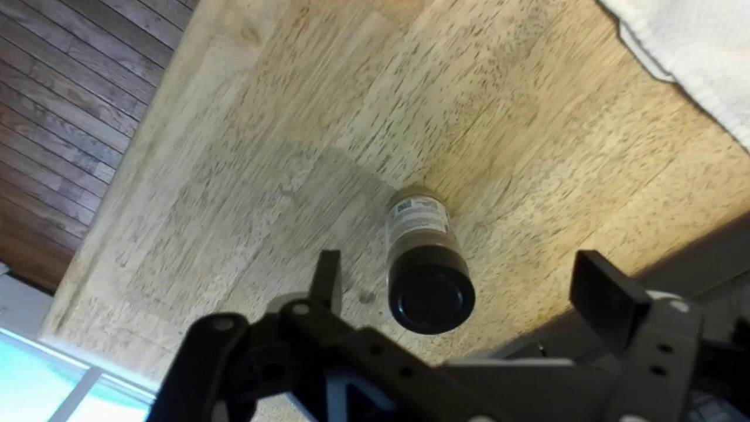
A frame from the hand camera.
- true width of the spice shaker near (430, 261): 4 cm
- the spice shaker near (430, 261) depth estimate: 21 cm
